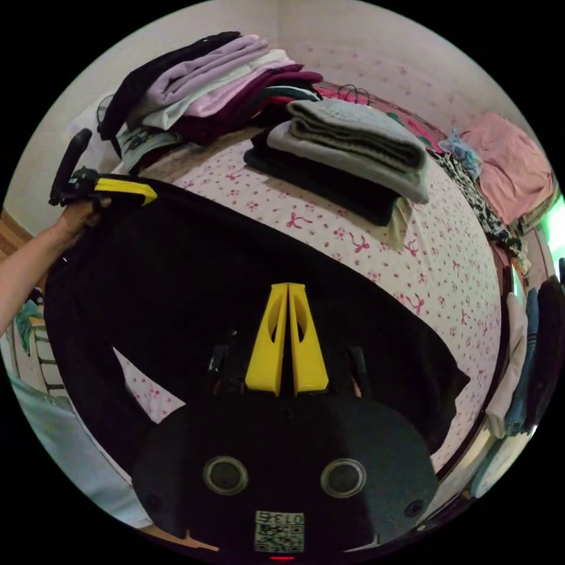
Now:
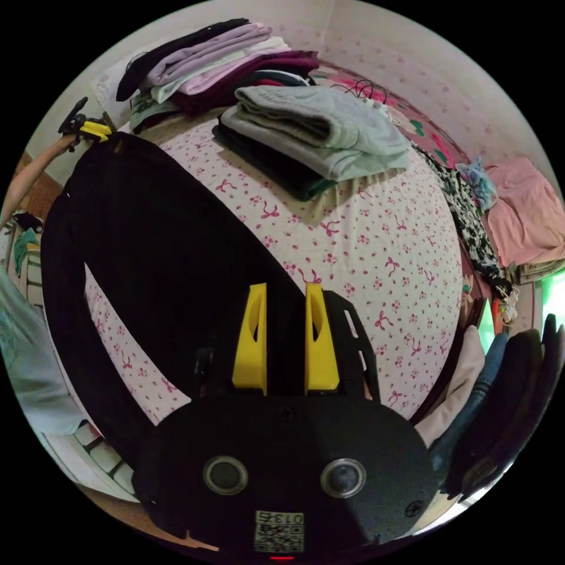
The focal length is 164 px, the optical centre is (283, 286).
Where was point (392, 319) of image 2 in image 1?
[468, 313]
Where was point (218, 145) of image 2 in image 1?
[257, 174]
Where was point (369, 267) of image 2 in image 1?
[446, 275]
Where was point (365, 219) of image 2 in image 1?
[428, 231]
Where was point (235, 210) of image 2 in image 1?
[325, 248]
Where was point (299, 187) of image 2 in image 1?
[382, 213]
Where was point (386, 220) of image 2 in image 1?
[439, 227]
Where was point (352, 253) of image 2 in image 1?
[433, 267]
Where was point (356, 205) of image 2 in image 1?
[418, 219]
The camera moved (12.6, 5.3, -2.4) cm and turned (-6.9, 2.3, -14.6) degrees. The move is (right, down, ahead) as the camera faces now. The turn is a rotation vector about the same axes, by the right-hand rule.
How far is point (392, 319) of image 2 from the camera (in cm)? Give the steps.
In image 1: (468, 313)
Lens distortion: too large to triangulate
Estimated depth ≈ 21.1 cm
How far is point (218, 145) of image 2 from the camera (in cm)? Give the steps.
In image 1: (257, 174)
Lens distortion: too large to triangulate
Estimated depth ≈ 23.5 cm
